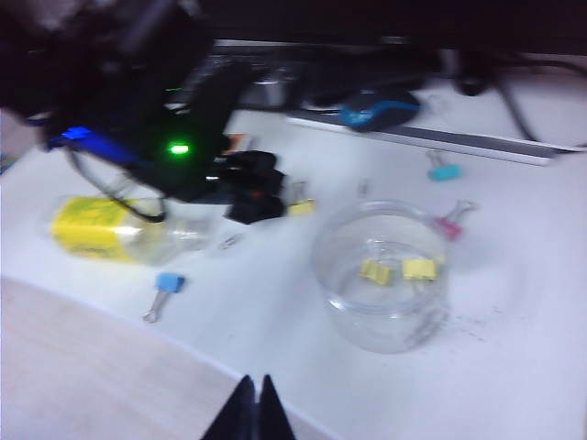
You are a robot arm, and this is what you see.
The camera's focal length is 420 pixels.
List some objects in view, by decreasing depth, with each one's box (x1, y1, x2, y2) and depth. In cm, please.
black computer mouse: [338, 88, 421, 132], 45.7 cm
clear bottle: [49, 196, 208, 265], 40.6 cm
clear plastic bowl: [312, 200, 448, 353], 27.9 cm

